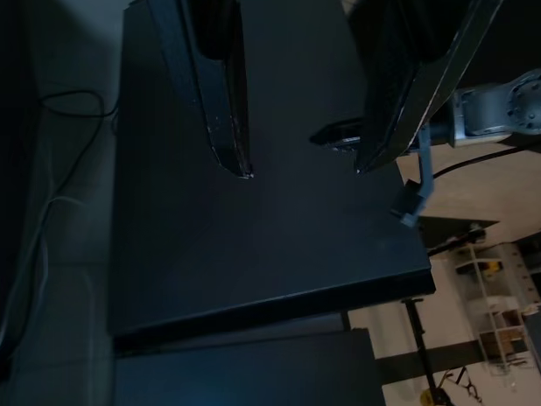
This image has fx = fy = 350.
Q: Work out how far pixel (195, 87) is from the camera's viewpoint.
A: I'd say 0.071 m.
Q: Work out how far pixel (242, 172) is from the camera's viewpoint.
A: I'd say 0.104 m.
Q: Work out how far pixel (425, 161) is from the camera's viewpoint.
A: I'd say 0.376 m.
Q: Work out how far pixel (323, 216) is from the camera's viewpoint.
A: I'd say 0.517 m.
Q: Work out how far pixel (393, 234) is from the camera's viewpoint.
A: I'd say 0.483 m.
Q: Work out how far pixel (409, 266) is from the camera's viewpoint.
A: I'd say 0.464 m.
